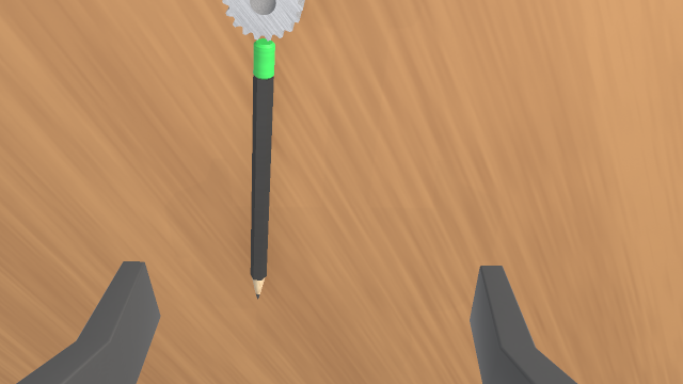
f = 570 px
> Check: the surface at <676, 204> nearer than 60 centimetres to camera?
yes
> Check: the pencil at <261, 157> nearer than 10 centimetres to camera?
no
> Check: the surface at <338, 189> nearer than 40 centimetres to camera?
yes
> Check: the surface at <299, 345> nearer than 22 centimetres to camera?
no
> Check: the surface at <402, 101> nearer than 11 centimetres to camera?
no
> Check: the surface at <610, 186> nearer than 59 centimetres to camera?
yes
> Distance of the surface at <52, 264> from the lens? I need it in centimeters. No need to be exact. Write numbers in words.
thirty centimetres
